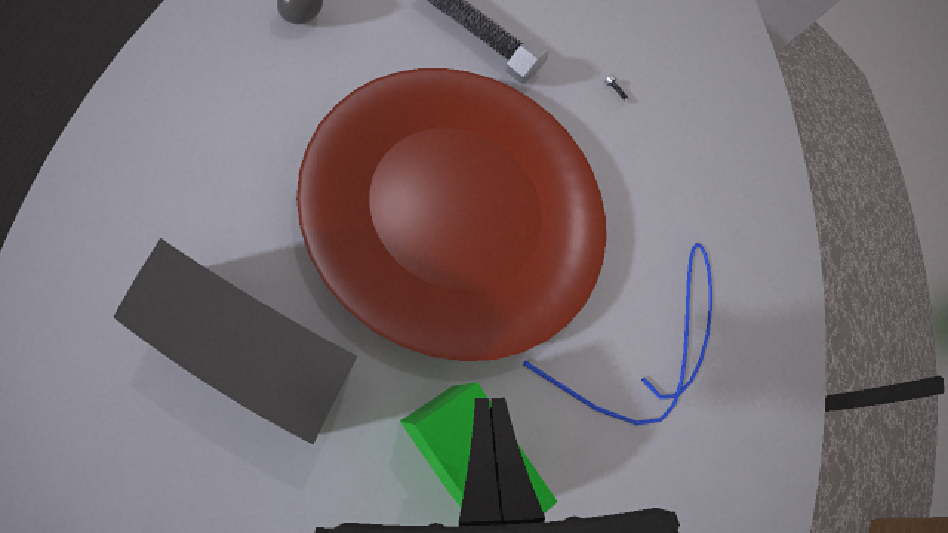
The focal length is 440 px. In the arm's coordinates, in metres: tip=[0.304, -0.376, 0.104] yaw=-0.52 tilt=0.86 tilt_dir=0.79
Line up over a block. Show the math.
Block: at (454, 440)
Spot straight below the gripper: (455, 406)
Error right in the image ~ -0.001 m
Error up in the image ~ -0.016 m
Image right, in the arm's axes = (cos(yaw), sin(yaw)) = (cos(-0.52), sin(-0.52)) = (0.868, -0.497)
Image up, in the arm's axes = (-sin(yaw), cos(yaw)) = (0.497, 0.868)
Move = error right * image right + error up * image up = -0.001 * (0.868, -0.497) + (-0.016) * (0.497, 0.868) = (-0.009, -0.013) m
New position = tip + move = (0.304, -0.376) + (-0.009, -0.013) = (0.295, -0.389) m
Length of the move = sqrt((-0.009)**2 + (-0.013)**2) = 0.016 m
Lined up already (within 0.02 m)? 0.016 < 0.02, so yes
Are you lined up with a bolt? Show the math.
Bolt: at (498, 39)
Spot straight below the gripper: (455, 406)
Error right in the image ~ 0.044 m
Error up in the image ~ 0.264 m
Image right, in the arm's axes = (cos(yaw), sin(yaw)) = (cos(-0.52), sin(-0.52)) = (0.868, -0.497)
Image up, in the arm's axes = (-sin(yaw), cos(yaw)) = (0.497, 0.868)
Move = error right * image right + error up * image up = 0.044 * (0.868, -0.497) + 0.264 * (0.497, 0.868) = (0.169, 0.207) m
New position = tip + move = (0.304, -0.376) + (0.169, 0.207) = (0.473, -0.169) m
Length of the move = sqrt(0.169**2 + 0.207**2) = 0.267 m
Lined up (within 0.02 m)? 0.267 >= 0.02, so no
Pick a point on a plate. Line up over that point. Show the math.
Plate: at (451, 213)
Spot straight below the gripper: (455, 406)
Error right in the image ~ 0.010 m
Error up in the image ~ 0.115 m
Image right, in the arm's axes = (cos(yaw), sin(yaw)) = (cos(-0.52), sin(-0.52)) = (0.868, -0.497)
Image up, in the arm's axes = (-sin(yaw), cos(yaw)) = (0.497, 0.868)
Move = error right * image right + error up * image up = 0.010 * (0.868, -0.497) + 0.115 * (0.497, 0.868) = (0.066, 0.095) m
New position = tip + move = (0.304, -0.376) + (0.066, 0.095) = (0.370, -0.281) m
Length of the move = sqrt(0.066**2 + 0.095**2) = 0.116 m
Lined up already (within 0.02 m)? 0.116 >= 0.02, so no
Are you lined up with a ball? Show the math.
Ball: at (299, 9)
Spot straight below the gripper: (455, 406)
Error right in the image ~ -0.108 m
Error up in the image ~ 0.257 m
Image right, in the arm's axes = (cos(yaw), sin(yaw)) = (cos(-0.52), sin(-0.52)) = (0.868, -0.497)
Image up, in the arm's axes = (-sin(yaw), cos(yaw)) = (0.497, 0.868)
Move = error right * image right + error up * image up = -0.108 * (0.868, -0.497) + 0.257 * (0.497, 0.868) = (0.034, 0.277) m
New position = tip + move = (0.304, -0.376) + (0.034, 0.277) = (0.338, -0.099) m
Length of the move = sqrt(0.034**2 + 0.277**2) = 0.279 m
Lined up (within 0.02 m)? 0.279 >= 0.02, so no
